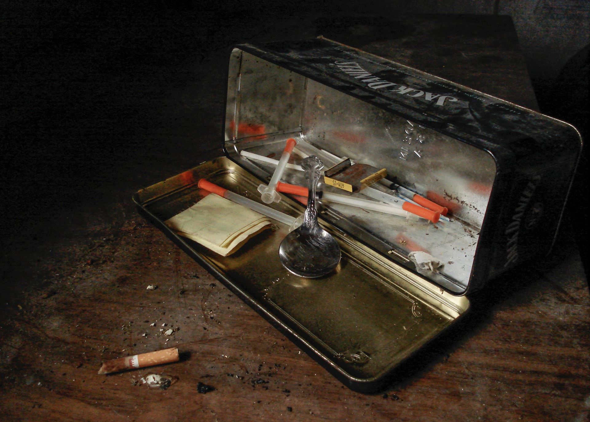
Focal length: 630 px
Q: How much more remote from the camera is the clear plastic syringe at 277,175 than the cigarette butt at 140,360?
A: Looks like 0.120 metres.
Q: Measure the silver spoon at 309,236 to the clear plastic syringe at 277,175, straight line.
A: About 0.068 metres apart.
Q: need distance the gold tin tray at 317,308 to the point at 428,188
A: That's roughly 0.130 metres.
Q: If I drew a straight line from the folded wax paper packet at 218,224 to the cigarette butt at 140,360, how long would it be?
A: Best guess: 0.108 metres.
Q: What's the spatial distance between the point at 459,275 and the point at 5,274?
A: My estimate is 0.270 metres.
Q: What's the depth to the silver spoon?
A: About 0.389 metres from the camera.
